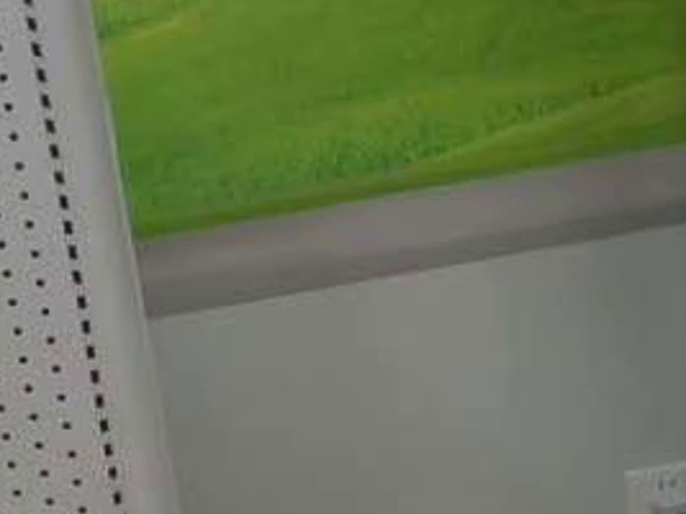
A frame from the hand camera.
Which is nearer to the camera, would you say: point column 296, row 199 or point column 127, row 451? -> Point column 127, row 451 sits closer.
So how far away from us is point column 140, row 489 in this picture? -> Roughly 22.0 inches.
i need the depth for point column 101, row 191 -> Roughly 22.4 inches.
